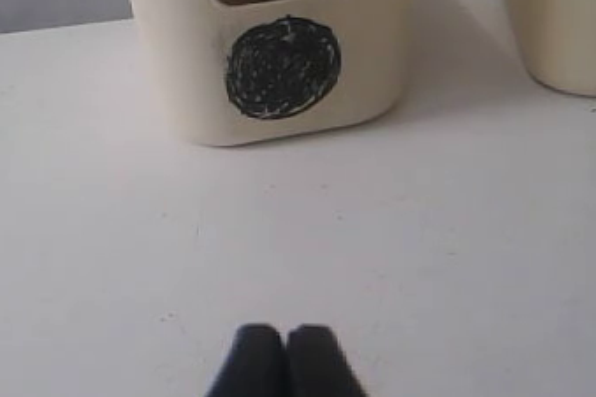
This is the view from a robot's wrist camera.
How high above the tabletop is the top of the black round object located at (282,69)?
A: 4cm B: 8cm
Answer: B
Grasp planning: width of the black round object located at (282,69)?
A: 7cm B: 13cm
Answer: A
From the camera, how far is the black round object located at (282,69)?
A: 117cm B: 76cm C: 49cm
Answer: C
